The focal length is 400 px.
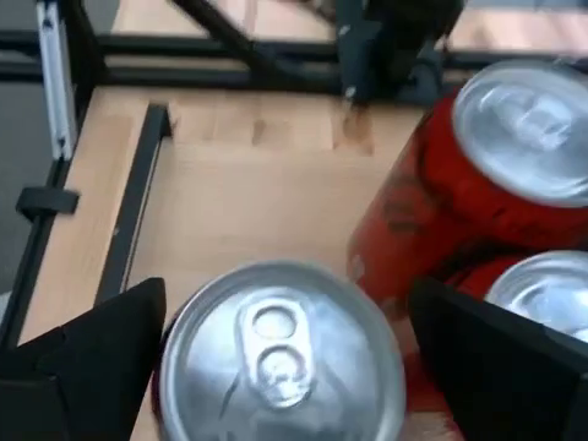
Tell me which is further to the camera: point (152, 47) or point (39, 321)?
point (152, 47)

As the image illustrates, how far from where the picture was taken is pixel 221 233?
24.3 cm

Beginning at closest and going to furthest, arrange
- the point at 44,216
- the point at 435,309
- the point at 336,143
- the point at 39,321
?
the point at 435,309 < the point at 39,321 < the point at 44,216 < the point at 336,143

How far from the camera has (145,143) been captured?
227 mm

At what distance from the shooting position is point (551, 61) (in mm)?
548

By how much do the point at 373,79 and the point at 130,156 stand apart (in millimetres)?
294

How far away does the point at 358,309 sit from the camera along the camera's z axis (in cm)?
10.4

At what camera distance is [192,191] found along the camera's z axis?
0.831 feet

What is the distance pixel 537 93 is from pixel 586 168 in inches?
1.34

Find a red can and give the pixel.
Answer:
(279, 349)

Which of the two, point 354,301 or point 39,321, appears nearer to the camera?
point 354,301

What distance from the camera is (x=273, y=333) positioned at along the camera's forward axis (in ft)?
0.320

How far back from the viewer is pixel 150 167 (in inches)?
8.77

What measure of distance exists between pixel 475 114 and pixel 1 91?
1.789m

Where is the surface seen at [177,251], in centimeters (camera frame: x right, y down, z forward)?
(-7.1, 1.9, 23.4)

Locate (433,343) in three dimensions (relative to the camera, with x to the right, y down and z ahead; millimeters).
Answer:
(33, 30, 99)

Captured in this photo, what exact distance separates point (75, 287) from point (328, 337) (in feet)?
1.098

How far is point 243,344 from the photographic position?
0.311 feet
